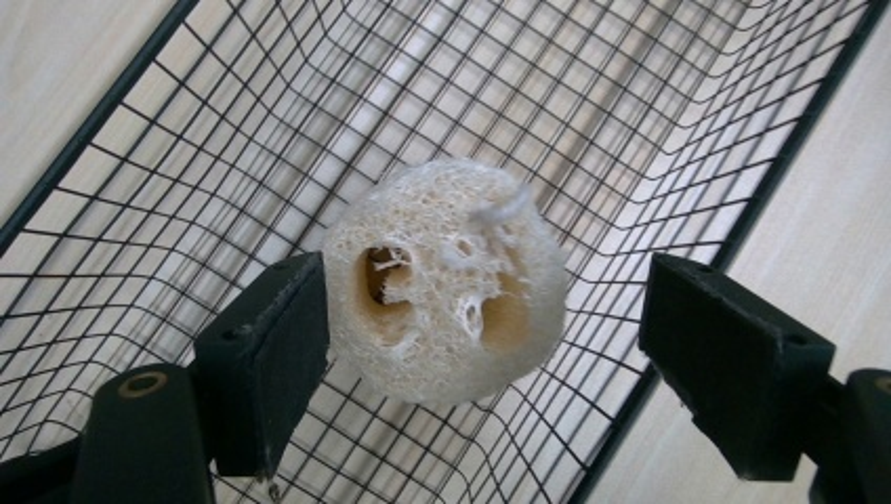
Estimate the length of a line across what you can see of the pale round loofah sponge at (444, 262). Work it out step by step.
Actual size ≈ 5.9 cm
Endpoints: (437, 163), (456, 402)
Size in pixels = sqrt((456 - 437)^2 + (402 - 163)^2) = 240 px
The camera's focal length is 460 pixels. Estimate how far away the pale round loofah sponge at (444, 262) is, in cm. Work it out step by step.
Distance = focal length * actual size / size in pixels = 460 * 5.9 / 240 = 11.3 cm
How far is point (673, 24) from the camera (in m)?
0.198
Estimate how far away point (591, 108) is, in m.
0.194
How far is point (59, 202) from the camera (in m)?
0.180
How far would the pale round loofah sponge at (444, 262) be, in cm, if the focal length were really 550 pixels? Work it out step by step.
Distance = focal length * actual size / size in pixels = 550 * 5.9 / 240 = 13.5 cm
